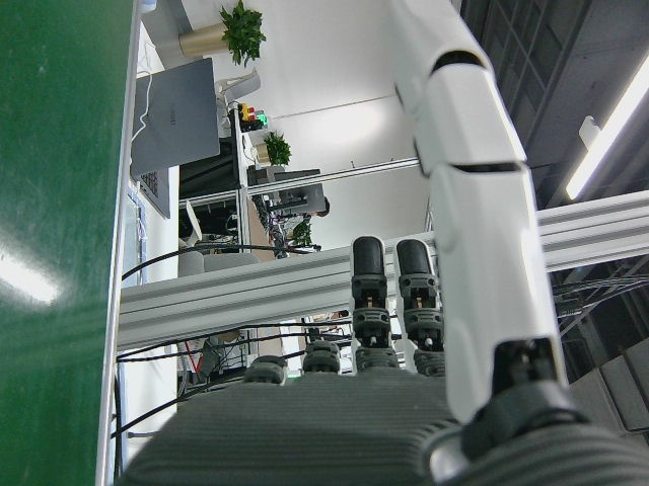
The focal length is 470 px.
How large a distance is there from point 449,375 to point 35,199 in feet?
0.918

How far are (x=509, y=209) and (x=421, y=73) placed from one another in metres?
0.031

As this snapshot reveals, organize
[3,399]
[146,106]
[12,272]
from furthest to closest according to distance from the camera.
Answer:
1. [146,106]
2. [12,272]
3. [3,399]

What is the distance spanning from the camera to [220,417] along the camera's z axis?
83 mm

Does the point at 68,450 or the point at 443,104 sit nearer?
the point at 443,104

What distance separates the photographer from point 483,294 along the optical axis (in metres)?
0.069

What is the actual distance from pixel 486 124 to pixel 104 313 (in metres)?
0.322

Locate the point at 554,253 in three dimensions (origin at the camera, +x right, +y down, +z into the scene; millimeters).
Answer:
(233, 7, 480)

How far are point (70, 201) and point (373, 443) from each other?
30.4 centimetres

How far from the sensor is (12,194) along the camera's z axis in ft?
0.836

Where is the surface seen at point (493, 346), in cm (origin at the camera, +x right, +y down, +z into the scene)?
(2.4, 1.4, 6.8)

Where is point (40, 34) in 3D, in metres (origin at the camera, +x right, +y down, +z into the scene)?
(-0.192, -0.143, 0.314)

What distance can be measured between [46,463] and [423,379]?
234 millimetres

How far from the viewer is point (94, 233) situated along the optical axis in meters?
0.339

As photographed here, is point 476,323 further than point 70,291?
No

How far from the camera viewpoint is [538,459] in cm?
6.0

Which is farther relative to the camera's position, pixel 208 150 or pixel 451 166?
pixel 208 150

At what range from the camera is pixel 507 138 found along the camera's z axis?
7.5 cm

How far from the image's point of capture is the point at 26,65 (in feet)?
0.959

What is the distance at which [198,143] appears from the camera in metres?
1.136

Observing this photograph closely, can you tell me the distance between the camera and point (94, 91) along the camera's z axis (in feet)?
1.262

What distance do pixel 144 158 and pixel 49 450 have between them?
99.2 cm

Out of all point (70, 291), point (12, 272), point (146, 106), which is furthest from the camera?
point (146, 106)
